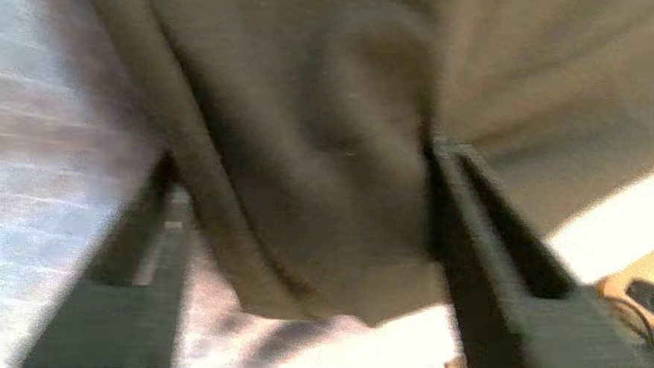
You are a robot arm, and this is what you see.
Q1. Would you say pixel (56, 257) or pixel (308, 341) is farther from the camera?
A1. Pixel (308, 341)

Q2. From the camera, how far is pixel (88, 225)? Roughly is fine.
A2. ~4 inches

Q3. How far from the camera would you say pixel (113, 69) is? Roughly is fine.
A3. ~3 inches

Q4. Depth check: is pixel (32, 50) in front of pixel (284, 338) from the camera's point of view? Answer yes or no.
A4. Yes

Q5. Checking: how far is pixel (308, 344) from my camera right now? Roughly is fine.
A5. ~6 inches

